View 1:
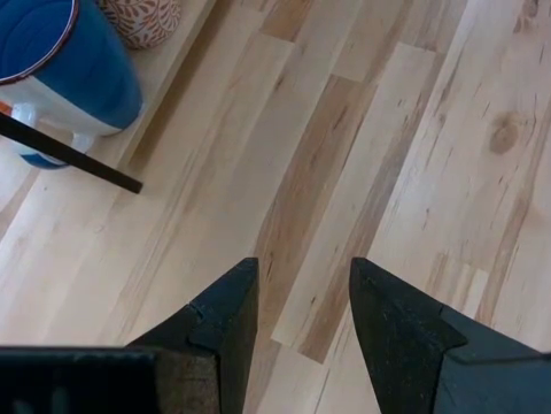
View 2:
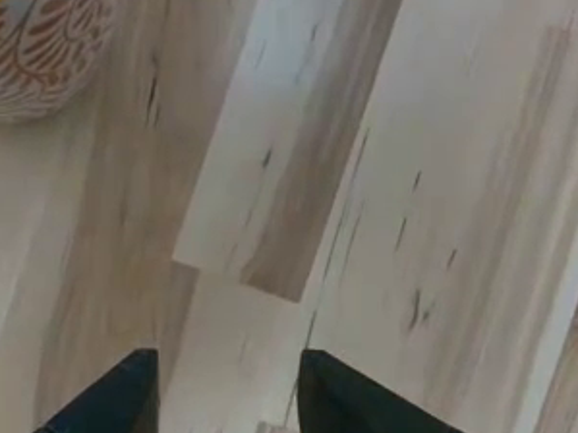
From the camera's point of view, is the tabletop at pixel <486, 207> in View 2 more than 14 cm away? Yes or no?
yes
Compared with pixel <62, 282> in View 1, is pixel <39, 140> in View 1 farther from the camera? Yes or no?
no
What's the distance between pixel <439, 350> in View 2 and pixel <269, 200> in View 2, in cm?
About 7.5 cm.
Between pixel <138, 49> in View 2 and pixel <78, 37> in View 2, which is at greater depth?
Pixel <138, 49> in View 2, by depth.
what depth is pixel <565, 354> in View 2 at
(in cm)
Roughly 22.2 cm.
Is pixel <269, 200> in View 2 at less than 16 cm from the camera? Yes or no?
no
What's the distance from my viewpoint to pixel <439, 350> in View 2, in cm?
About 21.4 cm from the camera.
